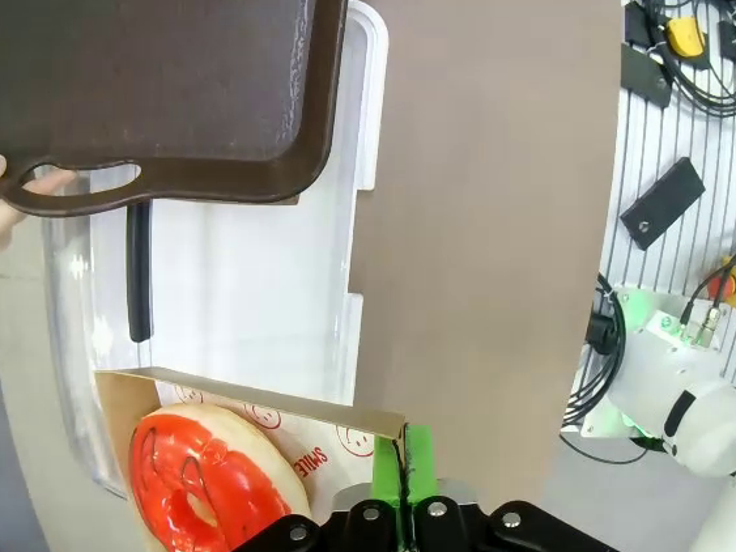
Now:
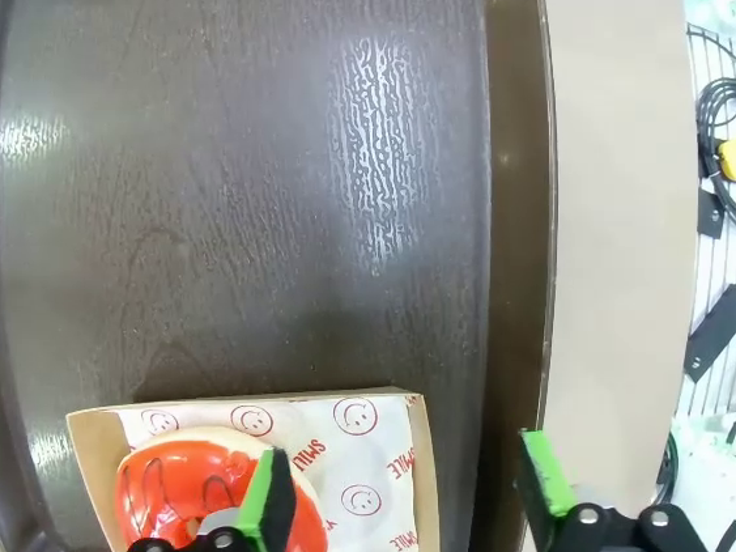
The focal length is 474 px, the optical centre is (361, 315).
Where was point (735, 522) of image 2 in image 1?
[685, 392]
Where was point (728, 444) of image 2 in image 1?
[682, 325]
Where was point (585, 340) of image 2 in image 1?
[498, 129]
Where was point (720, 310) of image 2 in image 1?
[672, 180]
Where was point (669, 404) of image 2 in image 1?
[599, 222]
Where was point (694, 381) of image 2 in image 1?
[643, 249]
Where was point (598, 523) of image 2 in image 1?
on the gripper
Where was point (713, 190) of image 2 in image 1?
[659, 59]
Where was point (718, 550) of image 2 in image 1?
[668, 423]
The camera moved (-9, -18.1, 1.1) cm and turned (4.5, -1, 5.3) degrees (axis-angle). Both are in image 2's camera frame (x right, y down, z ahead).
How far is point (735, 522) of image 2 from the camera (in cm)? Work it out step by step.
Same point in image 1: (685, 392)
Lens distortion: too large to triangulate
Depth by eye: about 43.7 cm
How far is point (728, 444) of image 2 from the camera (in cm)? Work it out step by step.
Same point in image 1: (682, 325)
Lens distortion: too large to triangulate
Depth by eye: about 54.8 cm
